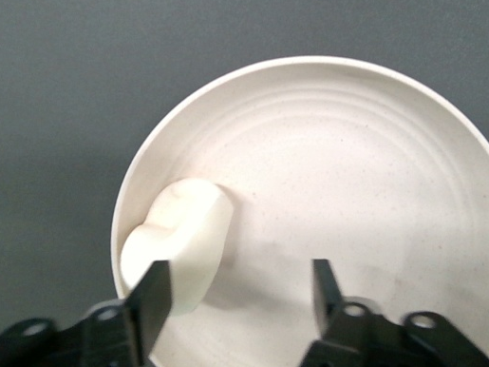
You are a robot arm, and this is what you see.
Hey, is the off-white bun near 179,242 within 8 cm of your fingertips right now? Write 1 for yes and 0 for no.
=> 1
